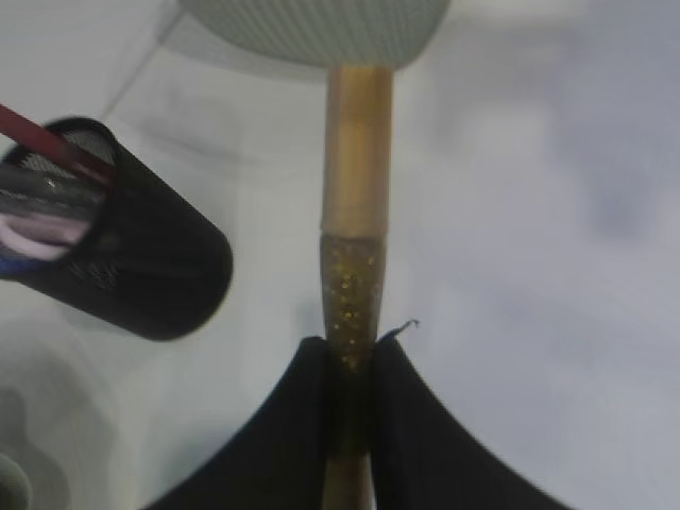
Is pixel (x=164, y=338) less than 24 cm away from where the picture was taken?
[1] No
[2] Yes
1
